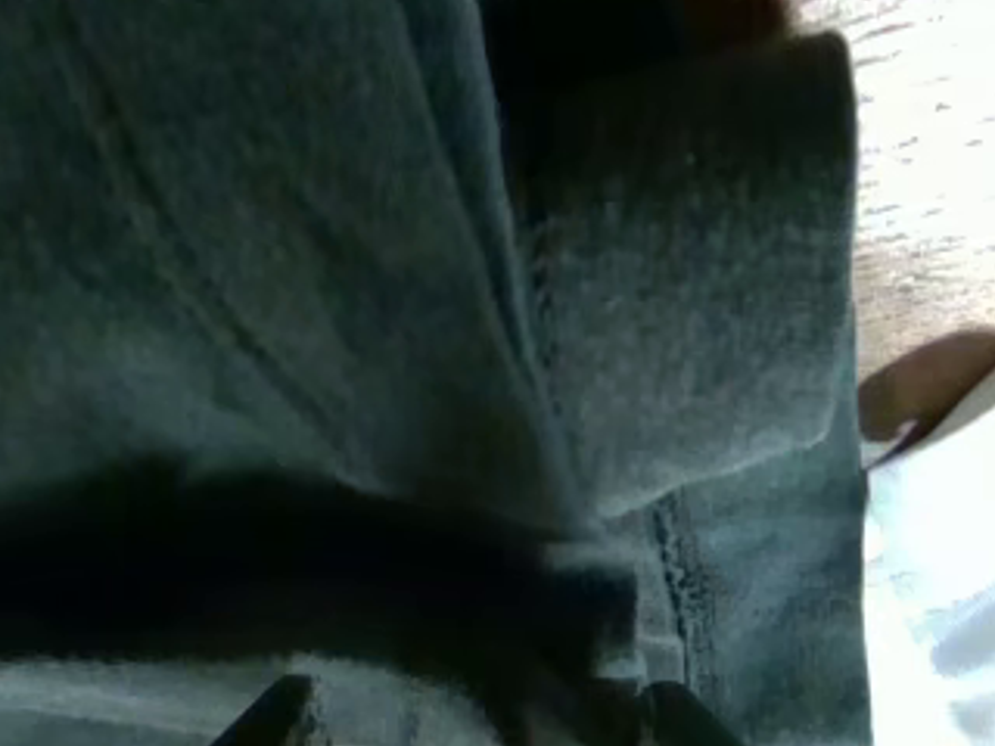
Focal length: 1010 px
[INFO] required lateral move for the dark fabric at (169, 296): Left.
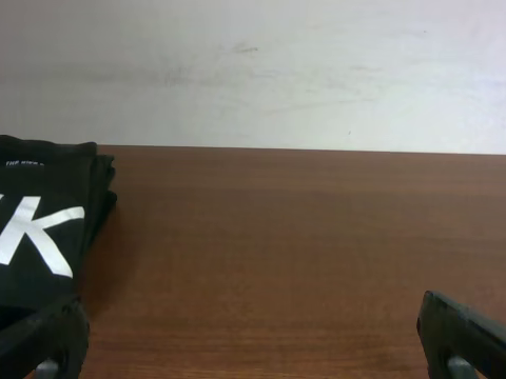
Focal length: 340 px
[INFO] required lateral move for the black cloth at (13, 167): Left.
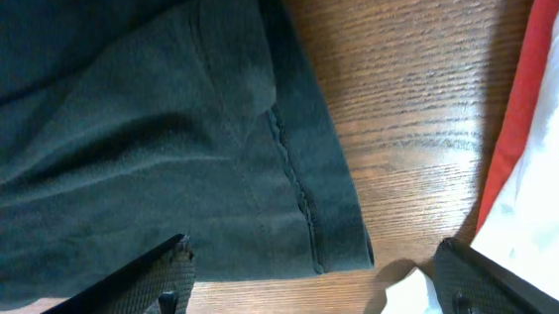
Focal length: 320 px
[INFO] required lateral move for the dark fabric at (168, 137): Left.
